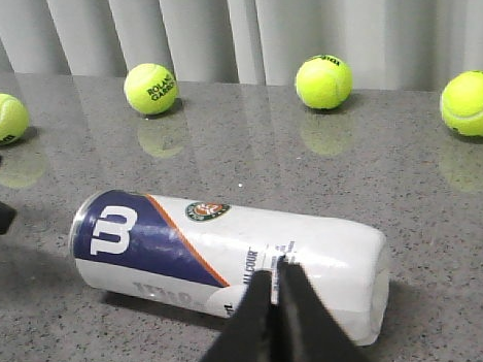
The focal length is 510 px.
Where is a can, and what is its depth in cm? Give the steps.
Position in the image: (179, 252)
Opposite edges: (72, 225), (387, 289)
Size in the image = √((387 − 72)² + (289 − 225)²) = 321 px
Actual size ≈ 21.2 cm
Distance = focal length × actual size ÷ size in the image = 510 × 21.2 ÷ 321 = 33.7 cm
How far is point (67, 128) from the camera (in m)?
0.689
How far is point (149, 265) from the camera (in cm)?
32.5
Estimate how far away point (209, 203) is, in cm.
34.8
